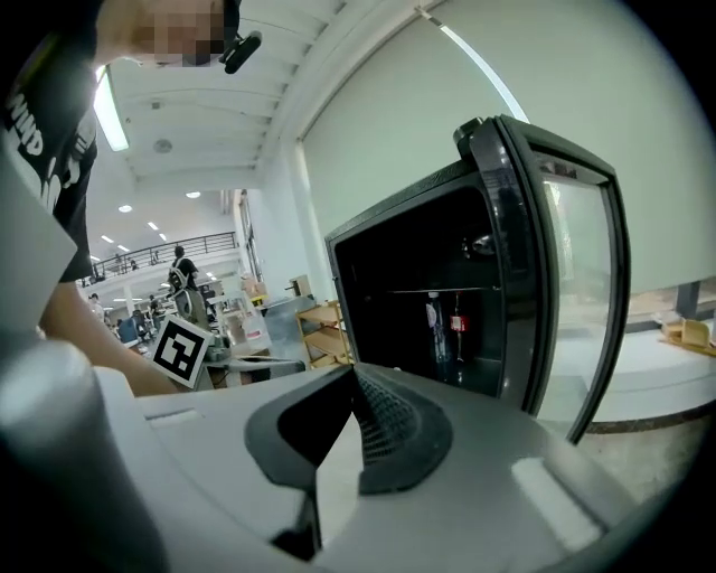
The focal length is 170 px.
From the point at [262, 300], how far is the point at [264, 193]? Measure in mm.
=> Approximately 2041 millimeters
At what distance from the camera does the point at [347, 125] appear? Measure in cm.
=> Approximately 109.0 centimeters
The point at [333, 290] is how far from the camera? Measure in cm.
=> Approximately 171.7 centimeters
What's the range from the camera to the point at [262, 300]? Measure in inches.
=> Approximately 124.8 inches
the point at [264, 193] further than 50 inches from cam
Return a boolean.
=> True
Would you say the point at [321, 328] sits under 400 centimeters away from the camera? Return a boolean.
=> True
